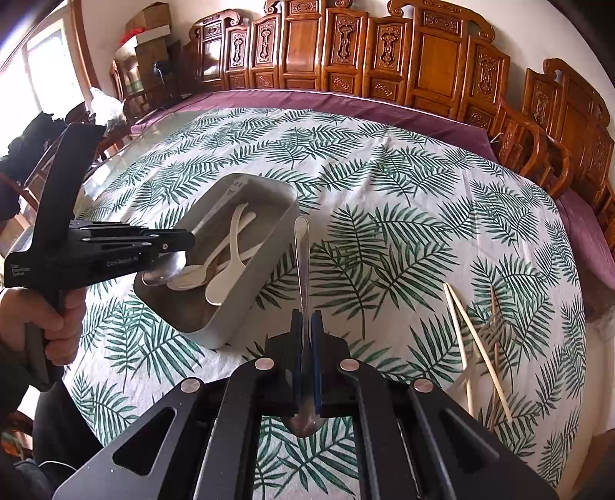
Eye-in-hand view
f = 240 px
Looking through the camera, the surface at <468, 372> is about 0.19 meters away.
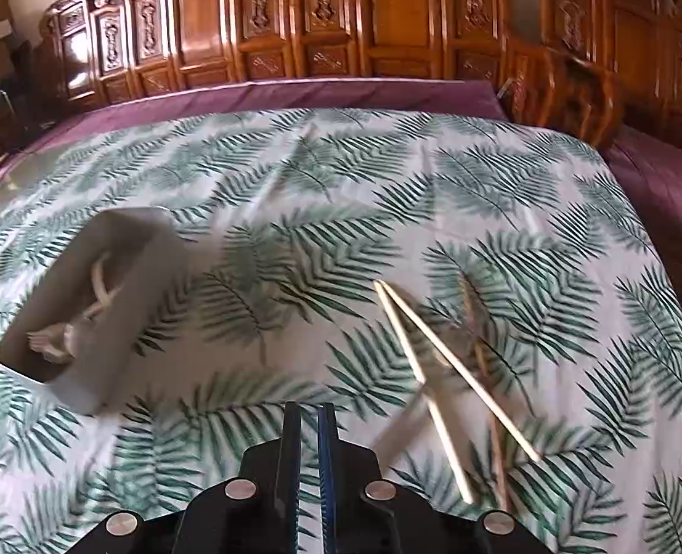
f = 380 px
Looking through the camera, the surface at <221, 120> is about 0.64 meters away.
